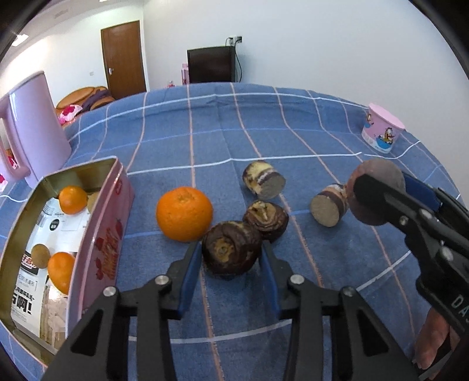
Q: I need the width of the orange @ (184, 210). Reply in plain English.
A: To grasp the orange @ (184, 210), the gripper must open about 0.044 m.
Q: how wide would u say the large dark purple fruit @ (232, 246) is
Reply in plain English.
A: To grasp the large dark purple fruit @ (232, 246), the gripper must open about 0.040 m.
